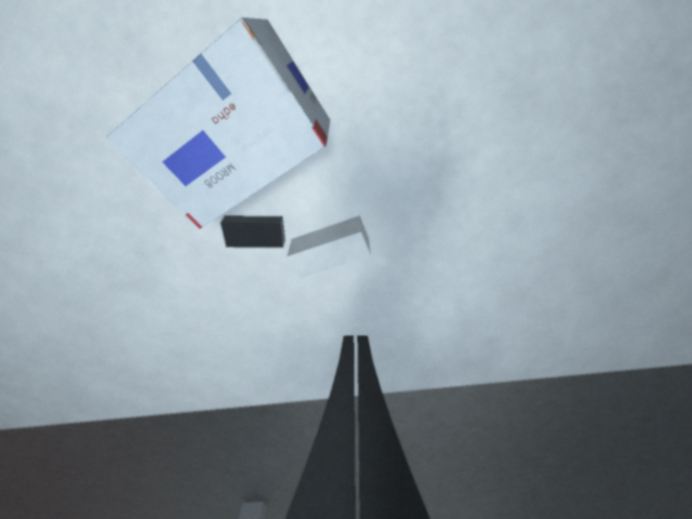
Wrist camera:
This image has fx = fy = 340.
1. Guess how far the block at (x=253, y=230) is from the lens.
Approximately 38.1 cm.
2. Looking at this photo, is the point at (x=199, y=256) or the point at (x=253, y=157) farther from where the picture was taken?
The point at (x=199, y=256).
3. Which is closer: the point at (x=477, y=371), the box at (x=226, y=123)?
The box at (x=226, y=123).
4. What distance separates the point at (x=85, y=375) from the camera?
Approximately 56.2 cm.
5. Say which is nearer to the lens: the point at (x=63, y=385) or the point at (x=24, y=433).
The point at (x=63, y=385).
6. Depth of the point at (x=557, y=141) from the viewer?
Approximately 34.3 cm.
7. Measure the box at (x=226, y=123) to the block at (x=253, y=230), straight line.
Approximately 15.0 cm.
